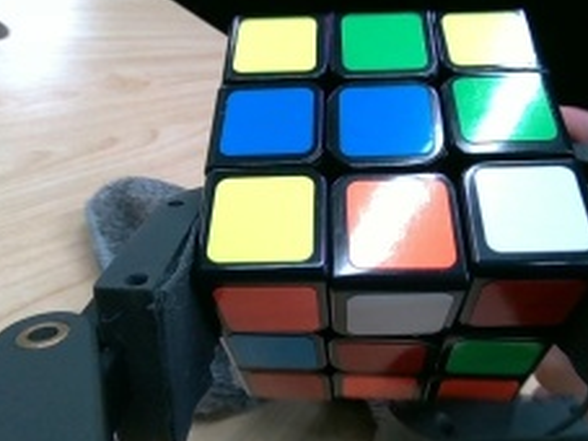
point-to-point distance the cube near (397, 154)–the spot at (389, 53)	21 millimeters
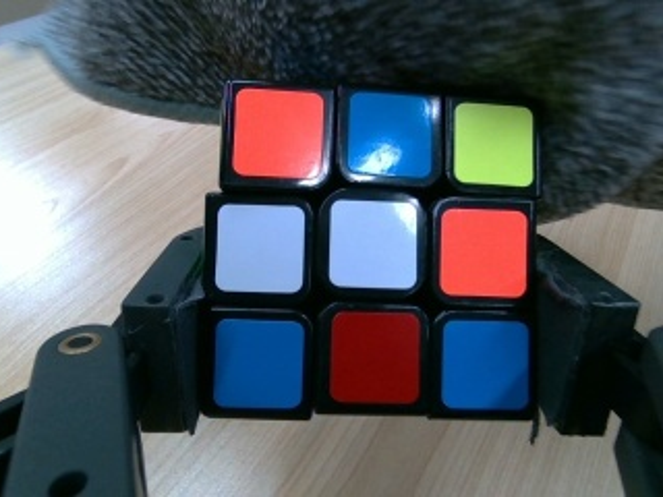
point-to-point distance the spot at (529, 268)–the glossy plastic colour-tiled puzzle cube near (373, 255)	28 millimeters
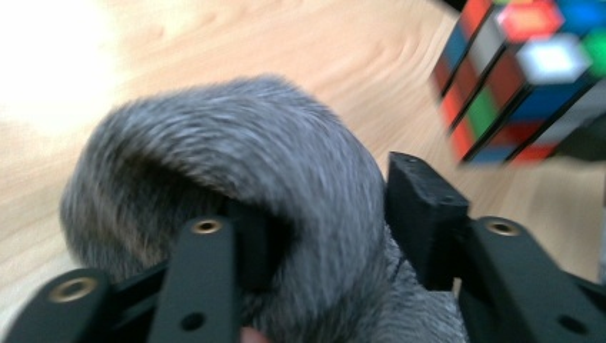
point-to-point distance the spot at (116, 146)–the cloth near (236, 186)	40 millimeters
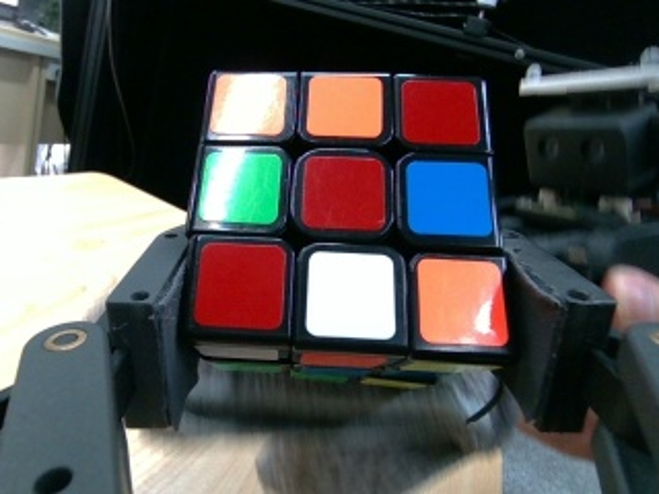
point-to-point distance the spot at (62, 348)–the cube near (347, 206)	55 millimeters
